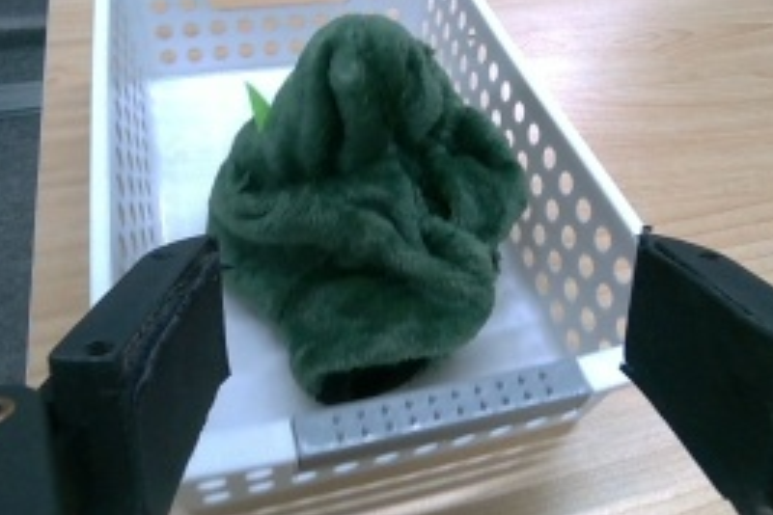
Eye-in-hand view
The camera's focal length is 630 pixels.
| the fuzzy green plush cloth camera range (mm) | 212 |
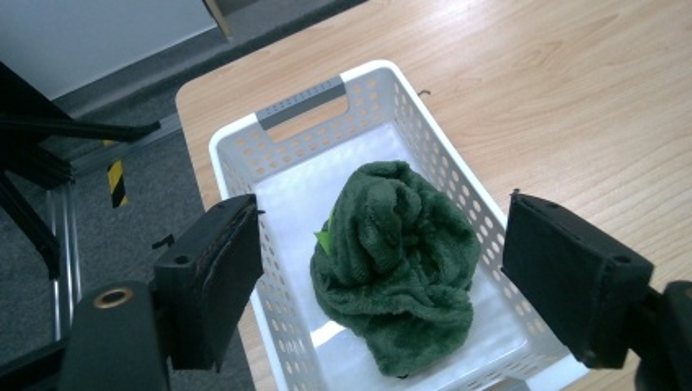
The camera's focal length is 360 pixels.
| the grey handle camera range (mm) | 302 |
